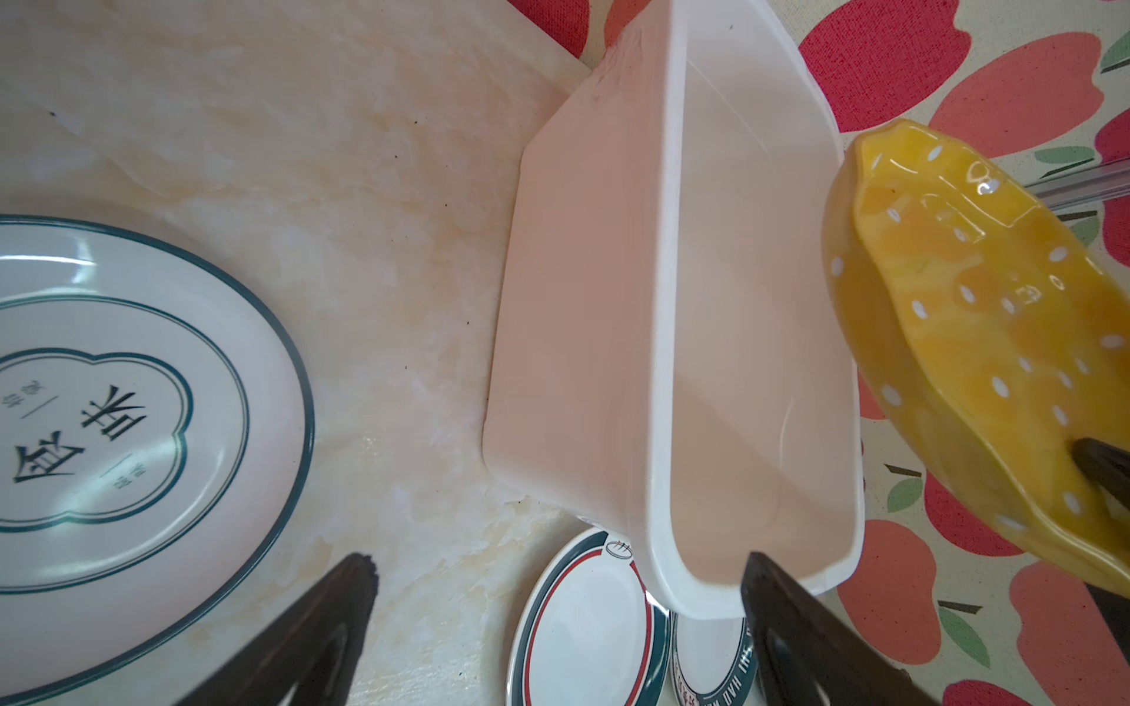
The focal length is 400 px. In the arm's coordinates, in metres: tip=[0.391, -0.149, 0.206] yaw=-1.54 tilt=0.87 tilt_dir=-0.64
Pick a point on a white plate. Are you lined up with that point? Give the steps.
White plate: pixel (159, 405)
Spot straight below the gripper: (365, 479)
Error right in the image ≈ -0.097 m
Error up in the image ≈ 0.041 m
Image right, in the arm's axes = (cos(yaw), sin(yaw)) = (cos(-1.54), sin(-1.54)) = (0.031, -1.000)
Image up, in the arm's axes = (-sin(yaw), cos(yaw)) = (1.000, 0.031)
Move = error right × image right + error up × image up = -0.097 × (0.031, -1.000) + 0.041 × (1.000, 0.031) = (0.038, 0.098) m
New position = tip + move = (0.391, -0.149) + (0.038, 0.098) = (0.429, -0.051) m
Distance to move = √(0.038² + 0.098²) = 0.105 m
Lined up (within 0.02 m)? 0.105 ≥ 0.02, so no
